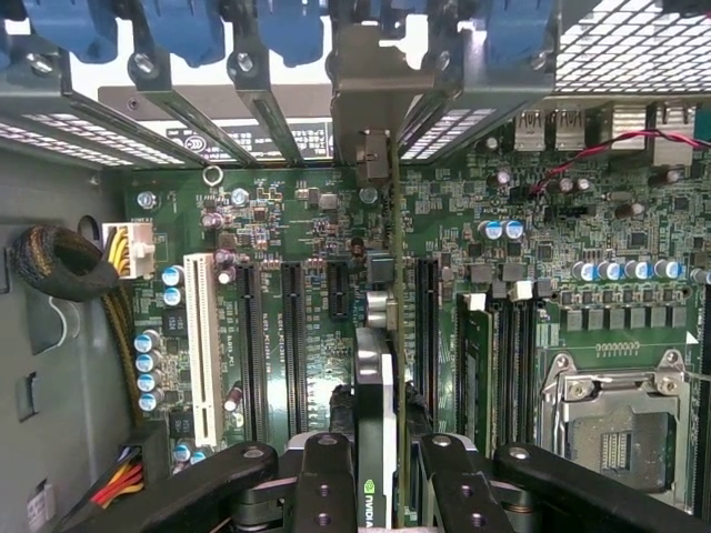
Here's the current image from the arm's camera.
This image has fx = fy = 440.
Tell me the distance from the camera to pixel (189, 133). Give it in cm.
Answer: 13.3 cm.
Find the distance between the motherboard at pixel (301, 334) and the camera. Give it in cm.
Answer: 20.5 cm.
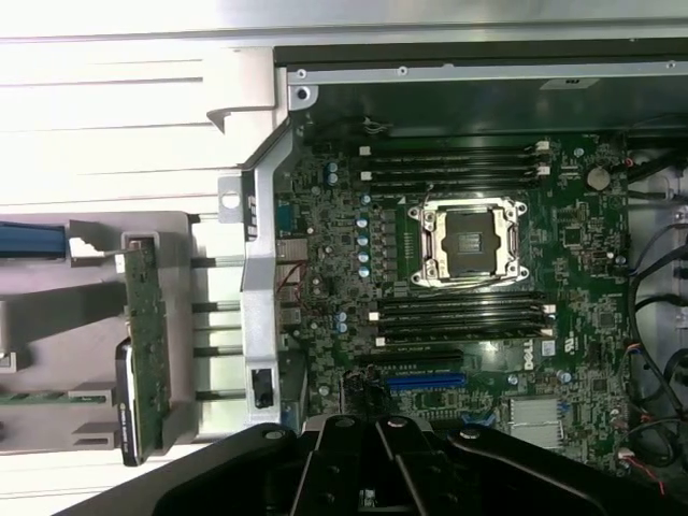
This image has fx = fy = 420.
Tell me the distance from the camera to pixel (28, 484). Give it in cm.
Answer: 38.0 cm.
Find the distance between the gpu at pixel (145, 344) and the camera. Give it in cm.
Answer: 31.1 cm.
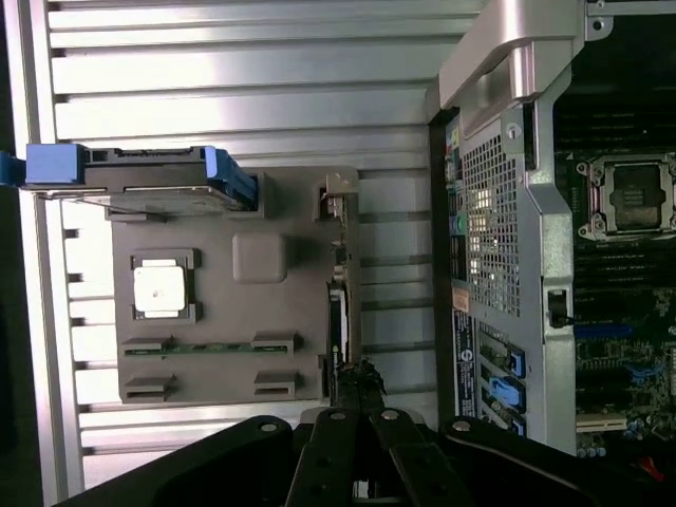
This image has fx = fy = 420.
Tell me the distance from the camera to the gpu at pixel (336, 316). Give it in cm.
Answer: 29.7 cm.
Find the distance between pixel (500, 363) and the camera. Give it in cm.
Answer: 28.5 cm.
